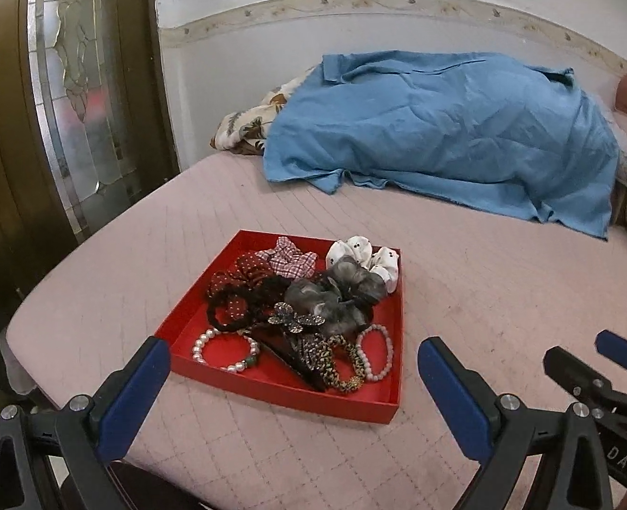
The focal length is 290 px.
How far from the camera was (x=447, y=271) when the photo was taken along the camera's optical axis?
400 mm

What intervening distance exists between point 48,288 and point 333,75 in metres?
0.944

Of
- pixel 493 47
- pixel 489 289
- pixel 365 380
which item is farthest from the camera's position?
pixel 493 47

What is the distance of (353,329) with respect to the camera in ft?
0.910

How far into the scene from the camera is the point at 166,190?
2.261 ft

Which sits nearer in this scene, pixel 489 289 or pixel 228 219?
pixel 489 289

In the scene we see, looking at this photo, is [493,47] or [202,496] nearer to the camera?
[202,496]

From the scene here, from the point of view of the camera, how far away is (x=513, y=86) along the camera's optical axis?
1.707ft

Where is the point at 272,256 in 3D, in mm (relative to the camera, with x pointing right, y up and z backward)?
(-52, -2, -374)

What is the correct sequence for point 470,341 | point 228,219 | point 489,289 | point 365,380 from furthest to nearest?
point 228,219, point 489,289, point 470,341, point 365,380

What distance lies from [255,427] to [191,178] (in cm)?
69.4

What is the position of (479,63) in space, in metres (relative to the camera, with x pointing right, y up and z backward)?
(0.495, 0.552, -0.619)

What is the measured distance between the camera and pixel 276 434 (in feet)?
0.707

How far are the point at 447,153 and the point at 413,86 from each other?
0.819 feet

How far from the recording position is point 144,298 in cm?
35.0

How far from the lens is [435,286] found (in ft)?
1.236

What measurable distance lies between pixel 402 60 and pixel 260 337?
36.01 inches

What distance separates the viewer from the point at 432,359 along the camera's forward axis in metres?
0.098

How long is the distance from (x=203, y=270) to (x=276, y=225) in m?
0.163

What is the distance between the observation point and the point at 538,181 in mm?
535

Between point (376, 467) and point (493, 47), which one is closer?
point (376, 467)

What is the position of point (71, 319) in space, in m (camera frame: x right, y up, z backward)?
(-0.355, -0.097, -0.317)

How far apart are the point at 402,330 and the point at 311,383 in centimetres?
9.9
